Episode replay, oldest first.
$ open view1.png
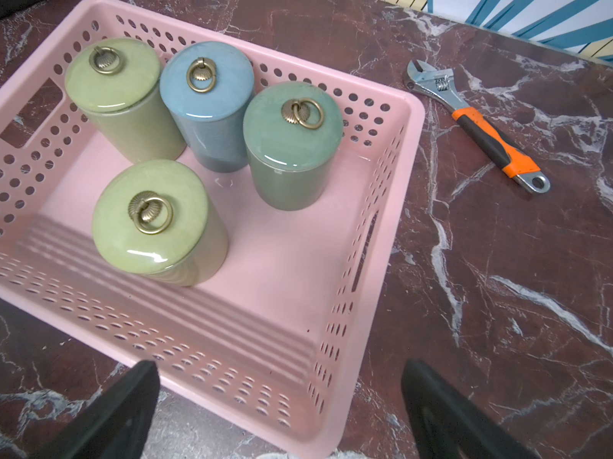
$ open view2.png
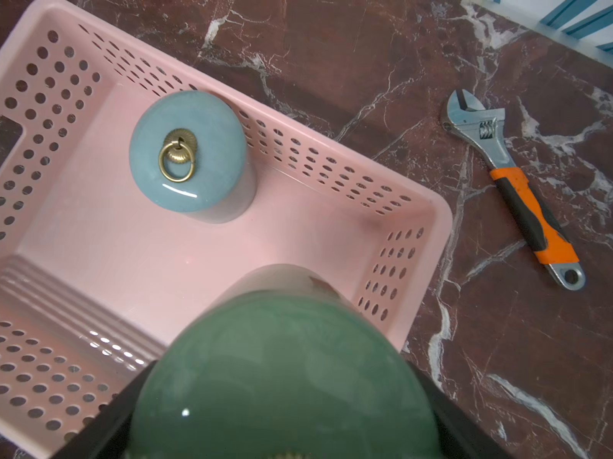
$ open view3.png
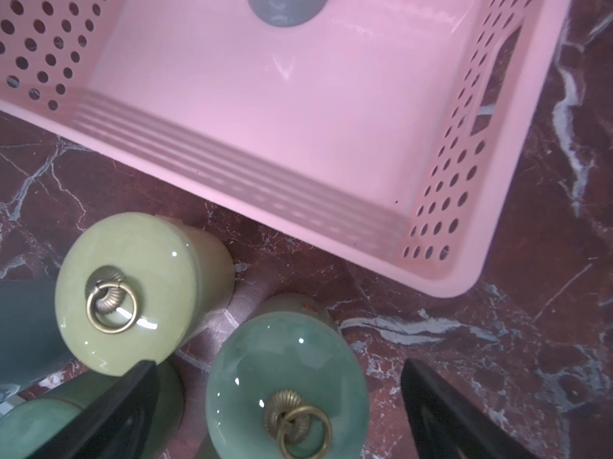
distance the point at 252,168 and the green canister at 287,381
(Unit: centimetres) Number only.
15.7
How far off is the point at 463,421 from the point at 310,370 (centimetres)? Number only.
6.6
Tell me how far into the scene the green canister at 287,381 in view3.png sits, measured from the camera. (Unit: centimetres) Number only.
12.0
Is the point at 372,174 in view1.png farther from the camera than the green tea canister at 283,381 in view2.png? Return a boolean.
True
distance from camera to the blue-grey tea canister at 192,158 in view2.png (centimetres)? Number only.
15.3
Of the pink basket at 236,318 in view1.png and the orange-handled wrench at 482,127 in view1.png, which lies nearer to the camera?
pink basket
